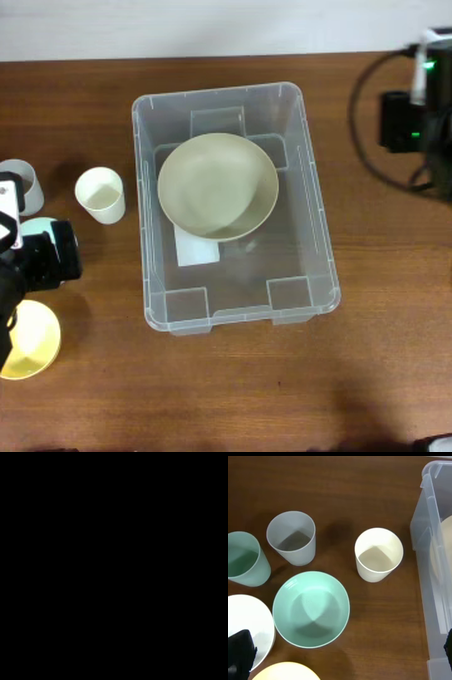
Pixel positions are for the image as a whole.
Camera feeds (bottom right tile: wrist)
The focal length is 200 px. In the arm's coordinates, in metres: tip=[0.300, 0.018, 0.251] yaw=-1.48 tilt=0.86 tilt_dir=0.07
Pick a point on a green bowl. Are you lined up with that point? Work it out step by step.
Green bowl: at (311, 608)
Spot straight below the gripper: (346, 651)
Error right in the image ≈ -0.064 m
Error up in the image ≈ 0.070 m
Image right, in the arm's axes = (cos(yaw), sin(yaw)) = (cos(-1.48), sin(-1.48)) = (0.091, -0.996)
Image up, in the arm's axes = (-sin(yaw), cos(yaw)) = (0.996, 0.091)
Move = error right × image right + error up × image up = -0.064 × (0.091, -0.996) + 0.070 × (0.996, 0.091) = (0.064, 0.070) m
New position = tip + move = (0.300, 0.018) + (0.064, 0.070) = (0.364, 0.088) m
Distance to move = √(0.064² + 0.070²) = 0.095 m
Lined up (within 0.02 m)? 0.095 ≥ 0.02, so no
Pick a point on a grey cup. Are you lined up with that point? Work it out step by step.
Grey cup: at (291, 537)
Spot straight below the gripper: (346, 651)
Error right in the image ≈ -0.110 m
Error up in the image ≈ 0.200 m
Image right, in the arm's axes = (cos(yaw), sin(yaw)) = (cos(-1.48), sin(-1.48)) = (0.091, -0.996)
Image up, in the arm's axes = (-sin(yaw), cos(yaw)) = (0.996, 0.091)
Move = error right × image right + error up × image up = -0.110 × (0.091, -0.996) + 0.200 × (0.996, 0.091) = (0.189, 0.128) m
New position = tip + move = (0.300, 0.018) + (0.189, 0.128) = (0.489, 0.146) m
Distance to move = √(0.189² + 0.128²) = 0.228 m
Lined up (within 0.02 m)? 0.228 ≥ 0.02, so no
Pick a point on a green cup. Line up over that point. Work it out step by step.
Green cup: at (238, 558)
Spot straight below the gripper: (346, 651)
Error right in the image ≈ -0.197 m
Error up in the image ≈ 0.151 m
Image right, in the arm's axes = (cos(yaw), sin(yaw)) = (cos(-1.48), sin(-1.48)) = (0.091, -0.996)
Image up, in the arm's axes = (-sin(yaw), cos(yaw)) = (0.996, 0.091)
Move = error right × image right + error up × image up = -0.197 × (0.091, -0.996) + 0.151 × (0.996, 0.091) = (0.132, 0.210) m
New position = tip + move = (0.300, 0.018) + (0.132, 0.210) = (0.432, 0.228) m
Distance to move = √(0.132² + 0.210²) = 0.248 m
Lined up already (within 0.02 m)? 0.248 ≥ 0.02, so no
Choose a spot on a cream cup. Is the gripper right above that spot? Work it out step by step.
Cream cup: at (378, 553)
Spot straight below the gripper: (346, 651)
Error right in the image ≈ 0.057 m
Error up in the image ≈ 0.173 m
Image right, in the arm's axes = (cos(yaw), sin(yaw)) = (cos(-1.48), sin(-1.48)) = (0.091, -0.996)
Image up, in the arm's axes = (-sin(yaw), cos(yaw)) = (0.996, 0.091)
Move = error right × image right + error up × image up = 0.057 × (0.091, -0.996) + 0.173 × (0.996, 0.091) = (0.177, -0.041) m
New position = tip + move = (0.300, 0.018) + (0.177, -0.041) = (0.477, -0.023) m
Distance to move = √(0.177² + (-0.041)²) = 0.182 m
Lined up (within 0.02 m)? 0.182 ≥ 0.02, so no
